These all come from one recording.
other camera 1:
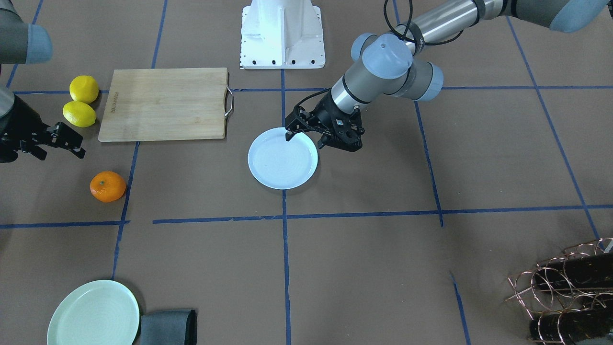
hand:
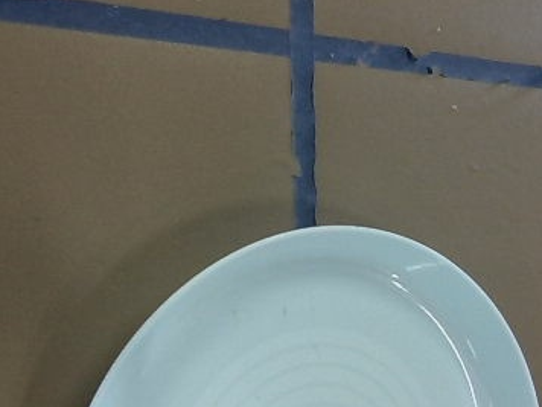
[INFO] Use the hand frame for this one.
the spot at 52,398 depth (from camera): 0.215 m
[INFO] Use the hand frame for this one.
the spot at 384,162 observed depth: 0.275 m
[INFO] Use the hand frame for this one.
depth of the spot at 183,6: 0.243 m
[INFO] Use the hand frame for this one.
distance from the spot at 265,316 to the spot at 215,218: 0.038 m
